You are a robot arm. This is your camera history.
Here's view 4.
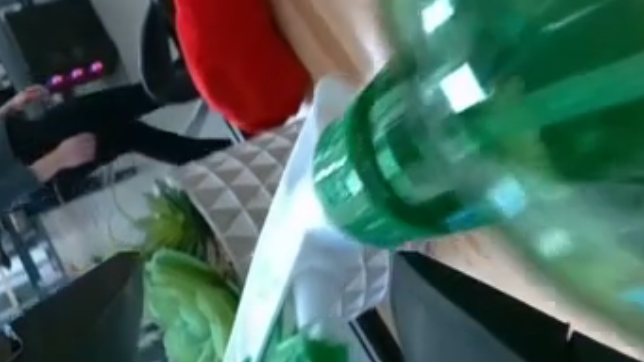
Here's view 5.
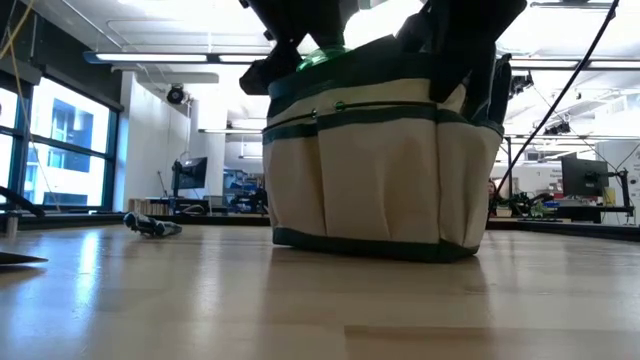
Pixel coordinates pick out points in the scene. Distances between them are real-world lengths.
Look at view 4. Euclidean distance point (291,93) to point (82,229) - 3.375 metres.
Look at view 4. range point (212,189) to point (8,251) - 3.543 metres.
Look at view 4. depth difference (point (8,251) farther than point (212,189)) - 3.033 metres.
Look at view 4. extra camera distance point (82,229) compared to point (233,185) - 3.126 metres.
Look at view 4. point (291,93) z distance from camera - 0.411 metres.
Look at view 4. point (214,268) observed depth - 0.324 metres.
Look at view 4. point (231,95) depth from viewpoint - 0.407 metres.
